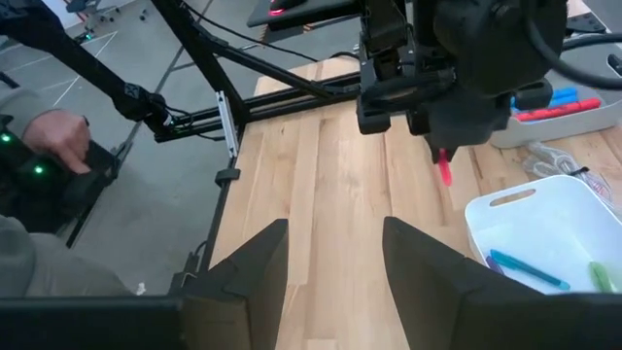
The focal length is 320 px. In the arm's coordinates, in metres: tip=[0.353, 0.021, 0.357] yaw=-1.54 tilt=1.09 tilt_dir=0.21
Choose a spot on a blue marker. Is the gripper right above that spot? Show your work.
Blue marker: pixel (508, 262)
Where the gripper would land: below the image
Offset right in the image ~ 0.142 m
Offset up in the image ~ 0.124 m
Image right, in the arm's axes = (cos(yaw), sin(yaw)) = (cos(-1.54), sin(-1.54)) = (0.031, -1.000)
Image up, in the arm's axes = (-sin(yaw), cos(yaw)) = (1.000, 0.031)
Move = offset right * image right + offset up * image up = 0.142 * (0.031, -1.000) + 0.124 * (1.000, 0.031) = (0.128, -0.138) m
Target = tip + move = (0.353, 0.021) + (0.128, -0.138) = (0.481, -0.117) m
Length of the move = sqrt(0.128**2 + (-0.138)**2) = 0.188 m
Lined up (within 0.02 m)? 0.188 >= 0.02, so no
